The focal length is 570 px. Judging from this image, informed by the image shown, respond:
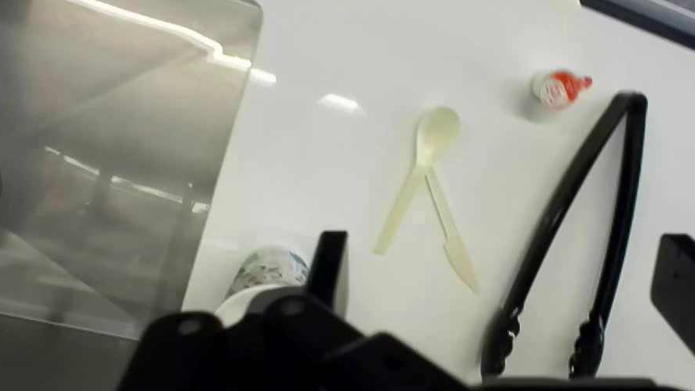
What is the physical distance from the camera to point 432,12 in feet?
1.52

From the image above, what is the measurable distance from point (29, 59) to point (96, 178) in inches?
4.08

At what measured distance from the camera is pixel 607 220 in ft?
1.73

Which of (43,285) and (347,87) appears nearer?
(347,87)

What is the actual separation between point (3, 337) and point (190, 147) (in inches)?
10.67

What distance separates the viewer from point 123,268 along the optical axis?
528mm

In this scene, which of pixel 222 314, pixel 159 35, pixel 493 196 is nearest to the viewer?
pixel 222 314

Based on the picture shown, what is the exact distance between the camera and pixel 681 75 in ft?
1.62

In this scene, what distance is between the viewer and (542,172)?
0.51 m

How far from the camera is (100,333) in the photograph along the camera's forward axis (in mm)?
569

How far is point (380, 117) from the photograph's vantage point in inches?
19.02

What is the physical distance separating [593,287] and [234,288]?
0.35 m

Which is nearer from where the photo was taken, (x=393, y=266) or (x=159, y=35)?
(x=159, y=35)

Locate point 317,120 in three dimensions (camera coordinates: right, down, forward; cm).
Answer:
(-2.5, -6.3, 48.0)

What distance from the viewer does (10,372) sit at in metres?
0.55

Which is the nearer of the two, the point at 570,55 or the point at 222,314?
the point at 222,314

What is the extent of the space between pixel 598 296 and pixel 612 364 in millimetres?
98

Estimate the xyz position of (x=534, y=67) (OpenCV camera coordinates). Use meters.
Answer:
(0.161, -0.110, 0.481)

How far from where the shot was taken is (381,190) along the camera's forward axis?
502mm

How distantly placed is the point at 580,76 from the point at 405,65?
0.14m

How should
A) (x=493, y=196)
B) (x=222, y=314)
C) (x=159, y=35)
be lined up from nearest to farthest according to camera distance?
(x=222, y=314), (x=159, y=35), (x=493, y=196)

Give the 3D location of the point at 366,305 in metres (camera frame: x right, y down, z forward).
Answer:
(0.018, 0.103, 0.534)

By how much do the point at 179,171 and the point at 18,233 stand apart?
16.5cm
